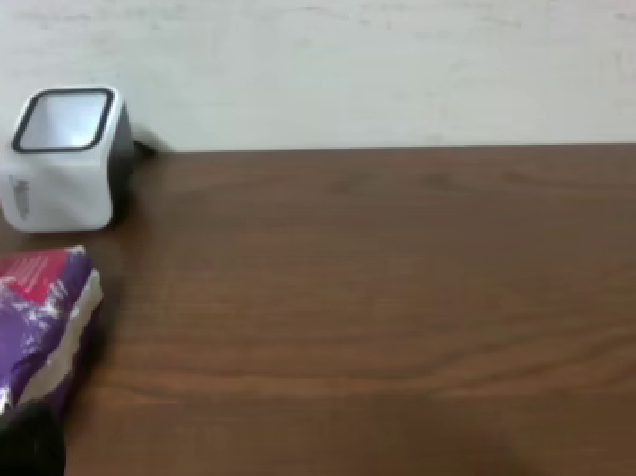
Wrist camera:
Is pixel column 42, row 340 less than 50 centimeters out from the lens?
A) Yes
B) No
A
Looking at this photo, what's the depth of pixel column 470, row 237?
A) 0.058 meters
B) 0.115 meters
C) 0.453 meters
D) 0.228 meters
C
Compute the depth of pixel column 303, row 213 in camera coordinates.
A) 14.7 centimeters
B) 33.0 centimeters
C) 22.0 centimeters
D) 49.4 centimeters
D
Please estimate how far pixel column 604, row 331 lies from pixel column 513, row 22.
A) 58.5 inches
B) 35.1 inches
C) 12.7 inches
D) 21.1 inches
C
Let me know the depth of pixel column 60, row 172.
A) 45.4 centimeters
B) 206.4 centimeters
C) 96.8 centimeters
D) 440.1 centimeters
A
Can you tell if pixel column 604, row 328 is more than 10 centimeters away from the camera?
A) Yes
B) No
A
